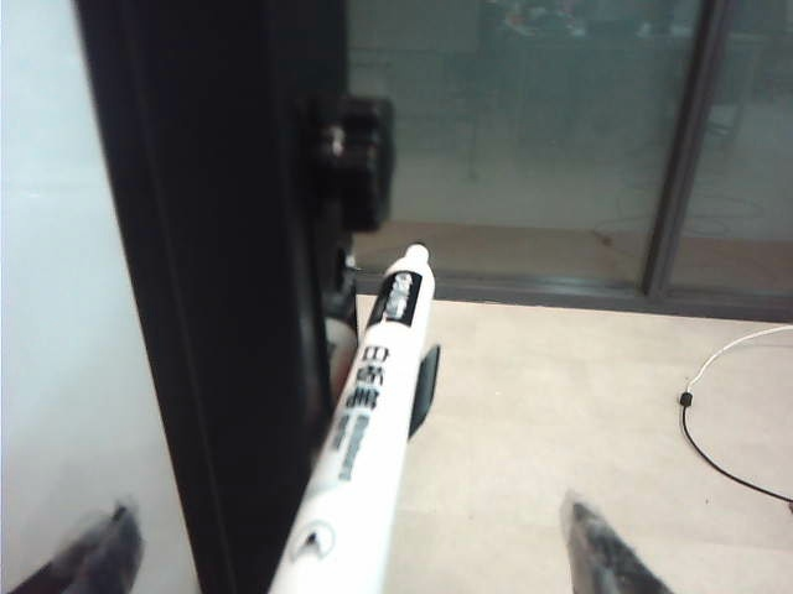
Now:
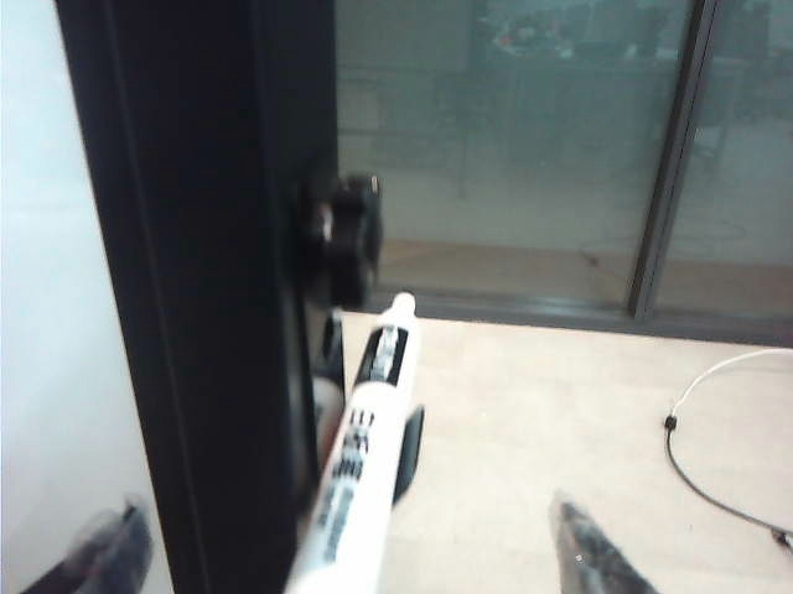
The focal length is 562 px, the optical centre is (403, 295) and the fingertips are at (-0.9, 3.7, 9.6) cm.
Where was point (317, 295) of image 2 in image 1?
[328, 222]
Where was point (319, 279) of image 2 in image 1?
[329, 207]
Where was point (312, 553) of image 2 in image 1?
[327, 474]
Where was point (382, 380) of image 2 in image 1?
[395, 320]
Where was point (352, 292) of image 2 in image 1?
[364, 216]
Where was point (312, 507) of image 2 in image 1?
[326, 438]
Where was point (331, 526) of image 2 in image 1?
[346, 449]
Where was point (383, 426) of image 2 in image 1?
[398, 361]
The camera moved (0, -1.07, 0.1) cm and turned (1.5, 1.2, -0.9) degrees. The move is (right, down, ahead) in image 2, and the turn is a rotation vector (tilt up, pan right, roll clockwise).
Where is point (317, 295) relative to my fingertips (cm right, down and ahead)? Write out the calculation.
In image 1: (328, 222)
Lens distortion: small
Corrected for the turn = (328, 222) rotated by (-1.5, -1.2, 0.9) degrees = (317, 235)
Parallax in y = 235 - 295 = -60 px
Pixels from centre = 235 - 295 = -60 px
Depth = (focal length × move down - pixels from centre × move ahead) / parallax = (562 × (-1.07) - (-60) × 0.1) / (-60) = (-601.34 - (-6)) / (-60) = -595.34 / (-60) = 9.9 cm
Right of the camera = (x - centre x) × depth / focal length = (317 - 403) × 9.9 / 562 = -1.5 cm
Down from the camera = (y - centre y) × depth / focal length = (295 - 295) × 9.9 / 562 = 0.0 cm
Offset = (right, down, depth) - fingertips = (-1.5, 0.0, 9.9) - (-0.9, 3.7, 9.6) = (-0.6, -3.7, 0.3) cm
Between the fingers? no
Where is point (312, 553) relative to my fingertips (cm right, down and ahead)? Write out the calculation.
In image 1: (327, 474)
Lens distortion: small
Corrected for the turn = (327, 474) rotated by (-1.5, -1.2, 0.9) degrees = (311, 490)
Parallax in y = 490 - 553 = -63 px
Pixels from centre = 490 - 295 = 195 px
Depth = (focal length × move down - pixels from centre × move ahead) / parallax = (562 × (-1.07) - 195 × 0.1) / (-63) = (-601.34 - 19.5) / (-63) = -620.84 / (-63) = 9.9 cm
Right of the camera = (x - centre x) × depth / focal length = (312 - 403) × 9.9 / 562 = -1.6 cm
Down from the camera = (y - centre y) × depth / focal length = (553 - 295) × 9.9 / 562 = 4.5 cm
Offset = (right, down, depth) - fingertips = (-1.6, 4.5, 9.9) - (-0.9, 3.7, 9.6) = (-0.7, 0.8, 0.3) cm
Between the fingers? yes
